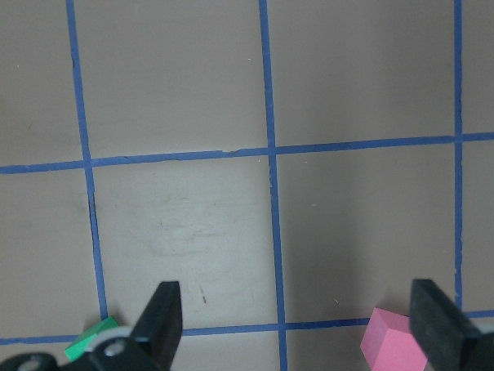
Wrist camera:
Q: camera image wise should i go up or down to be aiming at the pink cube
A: Camera frame says down.
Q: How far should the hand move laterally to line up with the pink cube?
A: Estimate: 13.4 centimeters to the right.
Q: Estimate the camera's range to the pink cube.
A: 45.4 centimeters or so.
